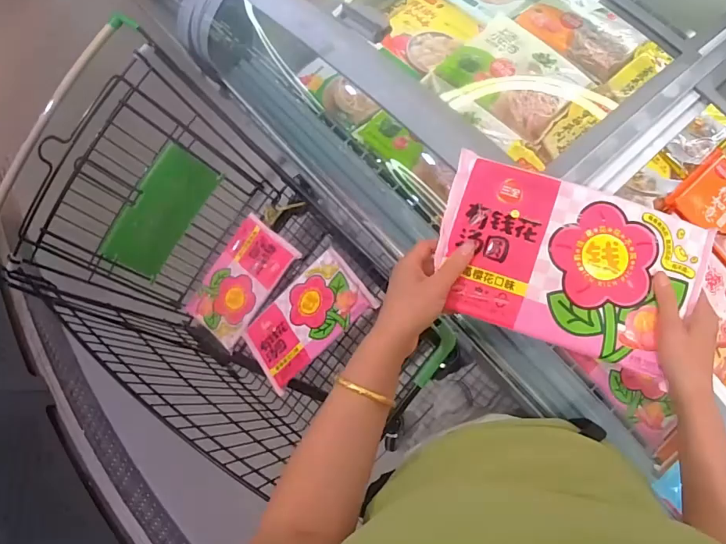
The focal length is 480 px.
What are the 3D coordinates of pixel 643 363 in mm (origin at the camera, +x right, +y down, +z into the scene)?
(266, 83, 394)

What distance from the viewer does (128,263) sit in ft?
3.12

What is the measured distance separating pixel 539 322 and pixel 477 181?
15.8 centimetres

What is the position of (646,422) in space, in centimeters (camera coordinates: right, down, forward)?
(44.9, 23.7, 64.1)

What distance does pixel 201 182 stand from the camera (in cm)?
97.6

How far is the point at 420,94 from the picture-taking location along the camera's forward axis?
54.5 cm

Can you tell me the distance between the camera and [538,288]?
0.45 metres

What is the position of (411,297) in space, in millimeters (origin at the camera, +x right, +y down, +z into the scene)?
(45, 24, 439)

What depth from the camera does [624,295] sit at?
16.22 inches

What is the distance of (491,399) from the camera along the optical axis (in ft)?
4.30

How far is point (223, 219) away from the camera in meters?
1.07

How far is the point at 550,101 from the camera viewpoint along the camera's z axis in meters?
0.78

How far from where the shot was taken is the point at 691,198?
0.65 m

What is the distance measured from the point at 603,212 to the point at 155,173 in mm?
826

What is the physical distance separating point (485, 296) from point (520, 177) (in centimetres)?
12.8
